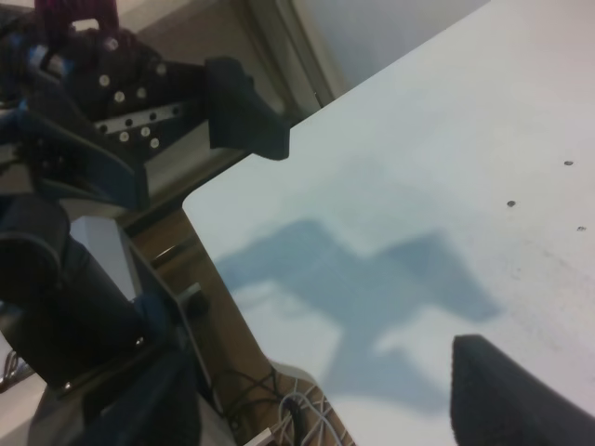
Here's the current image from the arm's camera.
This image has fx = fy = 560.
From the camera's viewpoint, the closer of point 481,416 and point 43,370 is point 481,416.
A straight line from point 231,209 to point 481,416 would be 619mm long.
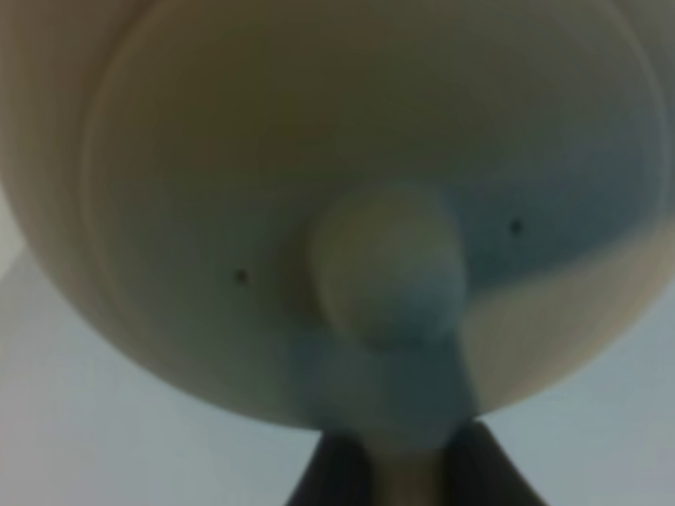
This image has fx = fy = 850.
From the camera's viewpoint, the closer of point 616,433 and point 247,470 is point 616,433.
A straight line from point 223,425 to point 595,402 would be 205mm long.
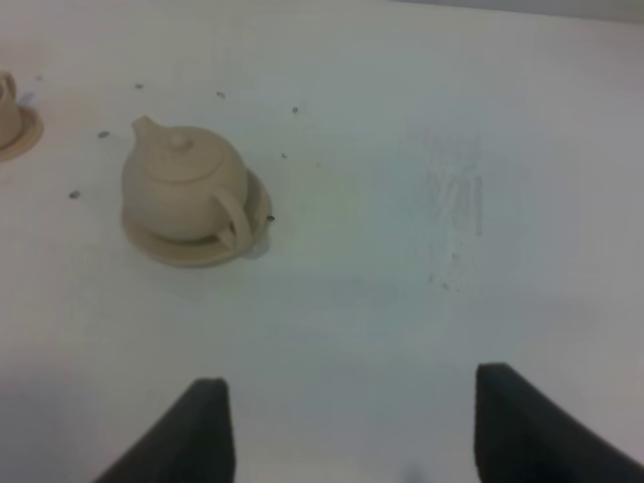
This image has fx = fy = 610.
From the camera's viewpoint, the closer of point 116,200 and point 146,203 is point 146,203.
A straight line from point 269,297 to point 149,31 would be 347mm long.
